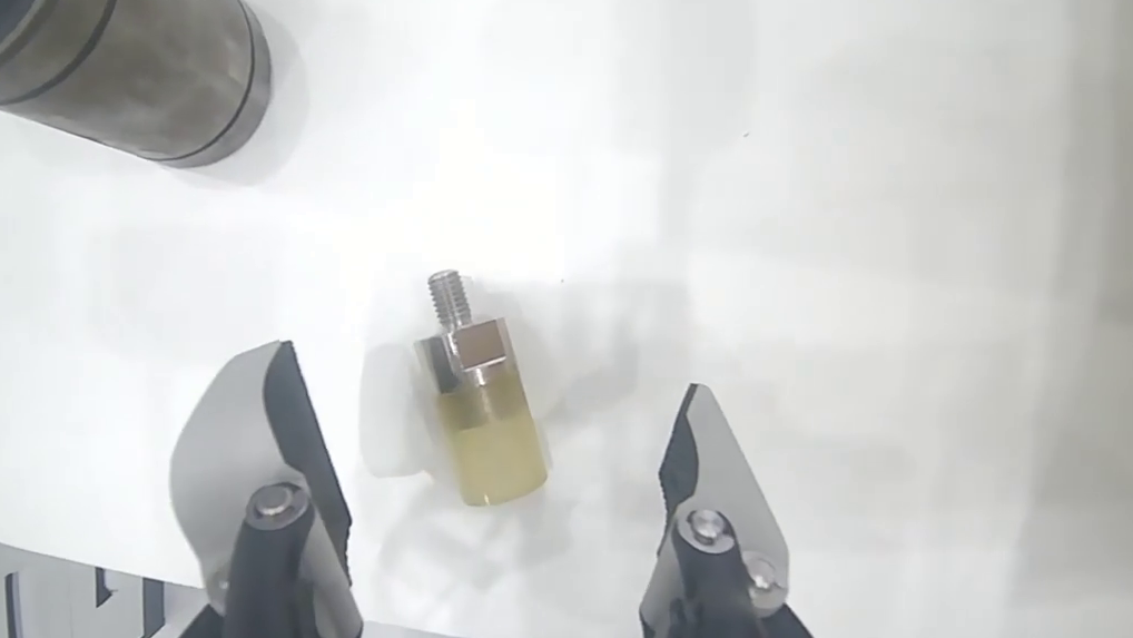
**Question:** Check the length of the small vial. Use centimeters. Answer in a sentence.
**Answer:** That's around 6.2 centimetres.

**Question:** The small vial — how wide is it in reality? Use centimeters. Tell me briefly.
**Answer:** Close to 2.2 centimetres.

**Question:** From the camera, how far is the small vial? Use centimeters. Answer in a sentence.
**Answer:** The depth is 13.7 centimetres.

